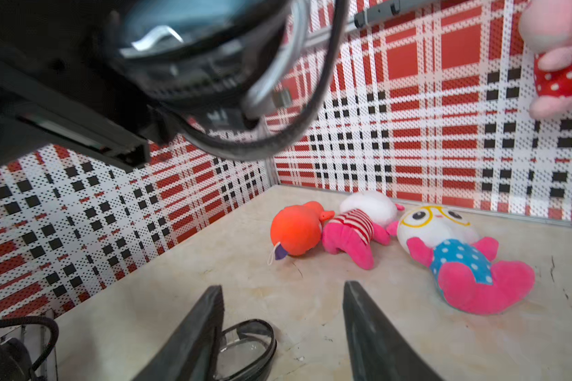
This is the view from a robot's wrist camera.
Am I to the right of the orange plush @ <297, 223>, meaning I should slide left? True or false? false
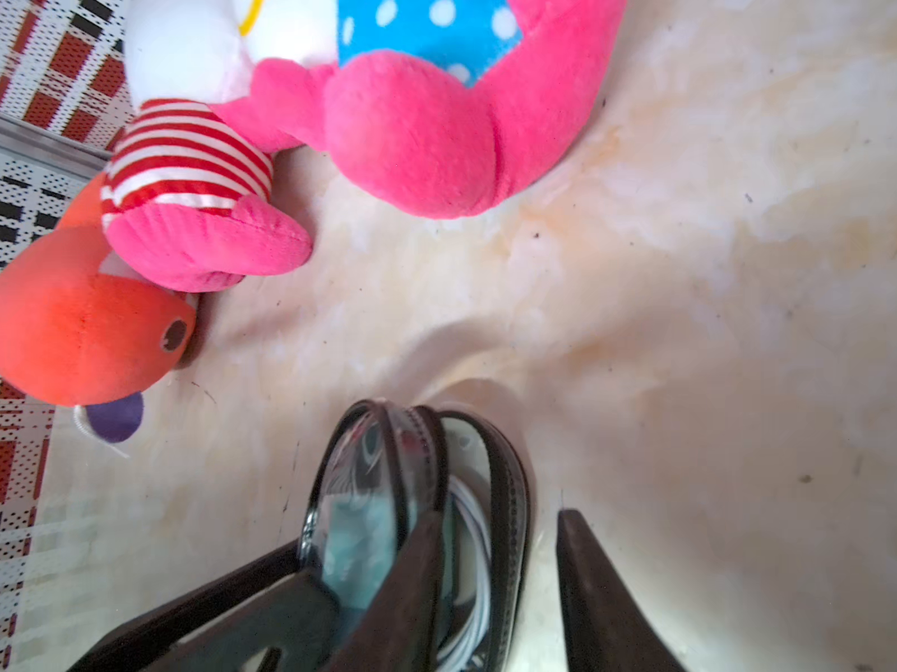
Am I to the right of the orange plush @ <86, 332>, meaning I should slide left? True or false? true
